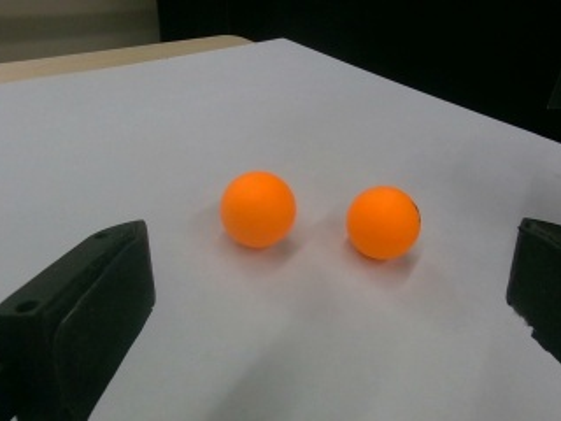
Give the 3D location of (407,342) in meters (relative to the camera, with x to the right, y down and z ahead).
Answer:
(0.059, 0.061, 0.174)

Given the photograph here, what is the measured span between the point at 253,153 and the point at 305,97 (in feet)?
0.430

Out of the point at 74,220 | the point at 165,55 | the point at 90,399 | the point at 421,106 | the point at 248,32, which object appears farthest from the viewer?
the point at 248,32

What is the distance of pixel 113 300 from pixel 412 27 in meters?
0.842

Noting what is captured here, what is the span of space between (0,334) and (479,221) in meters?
0.271

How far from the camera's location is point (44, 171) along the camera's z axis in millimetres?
232

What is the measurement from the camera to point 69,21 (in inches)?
51.61

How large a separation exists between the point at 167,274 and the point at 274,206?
61mm

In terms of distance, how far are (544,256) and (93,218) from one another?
20.4cm

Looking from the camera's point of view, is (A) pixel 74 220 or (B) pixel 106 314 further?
(A) pixel 74 220

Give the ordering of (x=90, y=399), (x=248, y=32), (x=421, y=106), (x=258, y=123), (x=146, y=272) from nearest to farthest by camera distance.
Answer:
1. (x=90, y=399)
2. (x=146, y=272)
3. (x=258, y=123)
4. (x=421, y=106)
5. (x=248, y=32)

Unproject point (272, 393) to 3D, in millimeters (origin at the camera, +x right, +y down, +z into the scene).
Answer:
(-3, 71, 147)

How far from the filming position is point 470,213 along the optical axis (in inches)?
10.46

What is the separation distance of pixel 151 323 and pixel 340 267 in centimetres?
9.9

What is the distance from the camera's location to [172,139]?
0.927ft

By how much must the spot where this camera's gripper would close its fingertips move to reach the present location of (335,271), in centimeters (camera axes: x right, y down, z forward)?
(1.6, 2.6, 9.1)

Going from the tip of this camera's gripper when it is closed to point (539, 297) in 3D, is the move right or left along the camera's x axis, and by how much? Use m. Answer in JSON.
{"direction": "right", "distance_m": 0.039}

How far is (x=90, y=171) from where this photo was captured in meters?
0.239

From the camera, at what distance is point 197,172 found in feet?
0.834

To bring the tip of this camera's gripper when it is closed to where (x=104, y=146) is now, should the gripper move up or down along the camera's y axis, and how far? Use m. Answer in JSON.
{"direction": "up", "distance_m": 0.050}

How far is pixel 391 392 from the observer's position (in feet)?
0.507

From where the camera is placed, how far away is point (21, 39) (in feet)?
4.043

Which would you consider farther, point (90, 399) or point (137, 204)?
point (137, 204)

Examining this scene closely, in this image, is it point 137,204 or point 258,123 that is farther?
point 258,123

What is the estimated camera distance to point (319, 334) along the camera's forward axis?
17.1cm

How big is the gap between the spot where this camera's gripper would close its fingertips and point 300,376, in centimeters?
7.4

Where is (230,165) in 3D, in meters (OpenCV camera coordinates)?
(-0.035, -0.031, 0.267)
